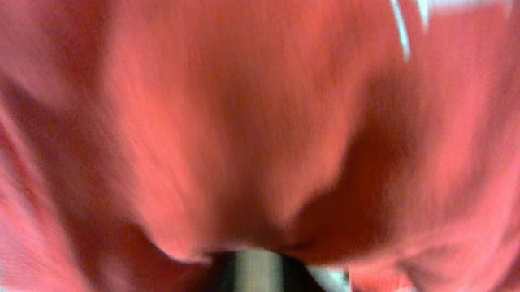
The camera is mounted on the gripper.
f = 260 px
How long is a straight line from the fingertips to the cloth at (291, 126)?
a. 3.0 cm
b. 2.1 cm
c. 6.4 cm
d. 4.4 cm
d
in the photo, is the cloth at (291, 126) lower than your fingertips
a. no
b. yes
a
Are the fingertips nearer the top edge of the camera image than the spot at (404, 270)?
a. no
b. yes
b
